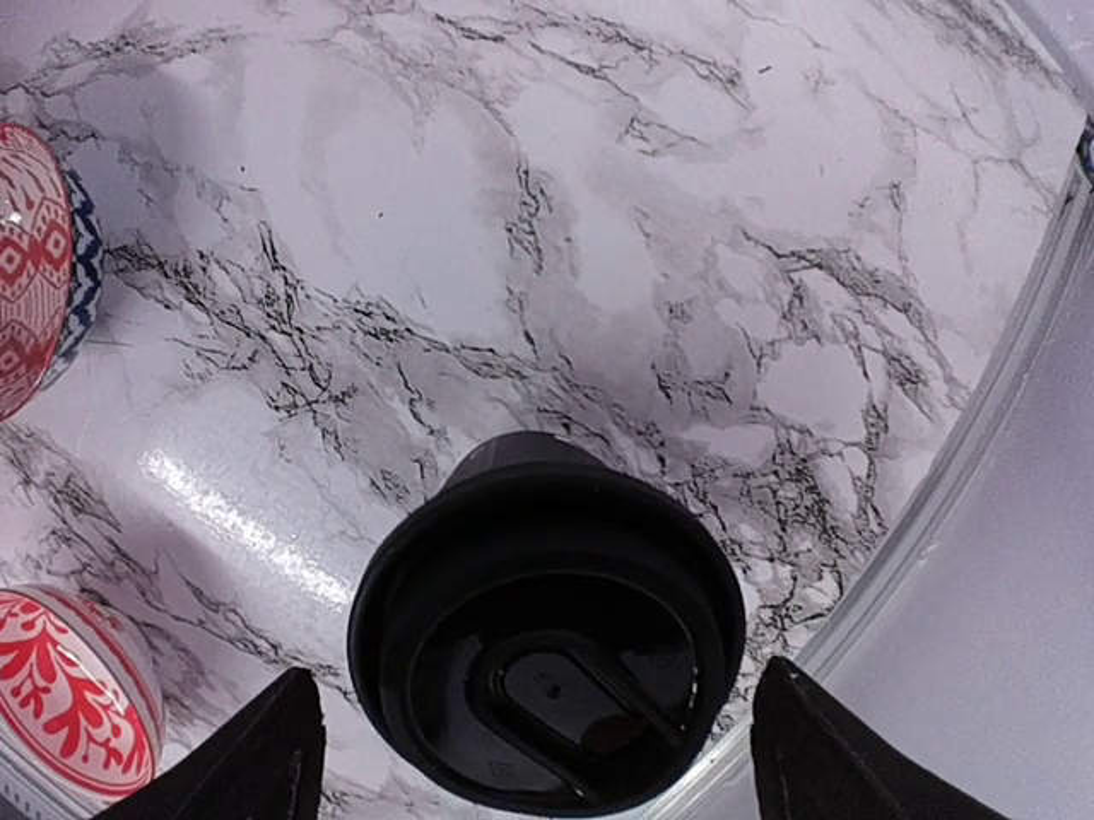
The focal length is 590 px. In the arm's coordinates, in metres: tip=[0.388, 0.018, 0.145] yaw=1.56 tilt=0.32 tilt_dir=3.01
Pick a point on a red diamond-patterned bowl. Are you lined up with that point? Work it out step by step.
Red diamond-patterned bowl: pixel (36, 212)
Going straight down, the gripper lands at: (535, 658)
Offset right in the picture ~ -0.167 m
Offset up in the picture ~ 0.113 m
Picture right, in the arm's axes = (cos(yaw), sin(yaw)) = (cos(1.56), sin(1.56)) = (0.011, 1.000)
Picture up, in the arm's axes = (-sin(yaw), cos(yaw)) = (-1.000, 0.011)
Move = offset right * picture right + offset up * picture up = -0.167 * (0.011, 1.000) + 0.113 * (-1.000, 0.011) = (-0.115, -0.166) m
New position = tip + move = (0.388, 0.018) + (-0.115, -0.166) = (0.273, -0.148) m
Distance to move = sqrt((-0.115)**2 + (-0.166)**2) = 0.202 m
Lined up (within 0.02 m)? 0.202 >= 0.02, so no
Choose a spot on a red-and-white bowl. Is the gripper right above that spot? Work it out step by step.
Red-and-white bowl: pixel (81, 699)
Going straight down, the gripper lands at: (535, 658)
Offset right in the picture ~ -0.233 m
Offset up in the picture ~ -0.112 m
Picture right, in the arm's axes = (cos(yaw), sin(yaw)) = (cos(1.56), sin(1.56)) = (0.011, 1.000)
Picture up, in the arm's axes = (-sin(yaw), cos(yaw)) = (-1.000, 0.011)
Move = offset right * picture right + offset up * picture up = -0.233 * (0.011, 1.000) + (-0.112) * (-1.000, 0.011) = (0.109, -0.234) m
New position = tip + move = (0.388, 0.018) + (0.109, -0.234) = (0.497, -0.216) m
Distance to move = sqrt(0.109**2 + (-0.234)**2) = 0.258 m
Lined up (within 0.02 m)? 0.258 >= 0.02, so no
